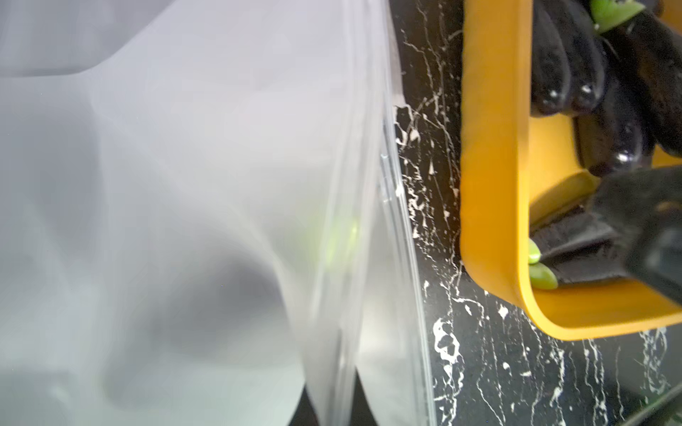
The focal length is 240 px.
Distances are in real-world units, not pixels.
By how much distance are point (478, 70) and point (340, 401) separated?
0.205 m

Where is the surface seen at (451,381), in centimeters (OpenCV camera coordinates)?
(11.0, 15.1, 22.2)

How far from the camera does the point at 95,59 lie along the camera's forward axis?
0.135m

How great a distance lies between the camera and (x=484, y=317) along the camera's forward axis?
9.09 inches

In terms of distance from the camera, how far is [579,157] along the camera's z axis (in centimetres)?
24.6

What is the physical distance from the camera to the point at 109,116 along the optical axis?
5.19 inches

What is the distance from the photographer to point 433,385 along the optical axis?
216 mm

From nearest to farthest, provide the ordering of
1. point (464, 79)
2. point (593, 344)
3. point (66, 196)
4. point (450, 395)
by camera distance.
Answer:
point (66, 196) < point (464, 79) < point (450, 395) < point (593, 344)

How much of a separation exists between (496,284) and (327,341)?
139 mm

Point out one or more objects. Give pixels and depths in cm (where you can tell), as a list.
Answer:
- zip-top bag [185, 221]
- eggplants [564, 74]: 19.0 cm

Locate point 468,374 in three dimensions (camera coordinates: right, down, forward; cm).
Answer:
(12.9, 14.9, 22.6)

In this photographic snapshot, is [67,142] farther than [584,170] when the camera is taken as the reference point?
No

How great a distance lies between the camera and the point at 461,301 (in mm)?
223

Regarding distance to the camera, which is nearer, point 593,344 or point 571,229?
point 571,229

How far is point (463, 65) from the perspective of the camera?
0.652 feet

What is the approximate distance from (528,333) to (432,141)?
0.214 meters

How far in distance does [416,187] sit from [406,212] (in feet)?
0.075

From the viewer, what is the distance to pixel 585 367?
269 millimetres
